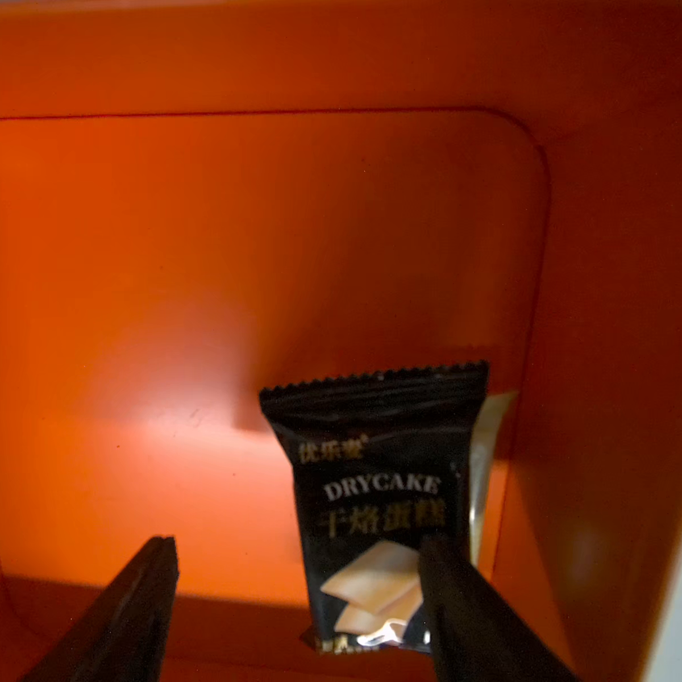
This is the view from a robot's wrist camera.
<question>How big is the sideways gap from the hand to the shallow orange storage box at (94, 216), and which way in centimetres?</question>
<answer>I'd say 6.0 cm left.</answer>
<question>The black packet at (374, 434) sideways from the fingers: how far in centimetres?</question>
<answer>Looks like 2.4 cm right.</answer>
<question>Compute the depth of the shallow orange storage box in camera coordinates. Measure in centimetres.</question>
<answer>Estimated at 11.3 cm.</answer>
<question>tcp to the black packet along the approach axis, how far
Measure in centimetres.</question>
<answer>2.9 cm or so.</answer>
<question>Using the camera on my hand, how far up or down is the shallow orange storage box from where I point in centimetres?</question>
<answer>Looks like 6.7 cm up.</answer>
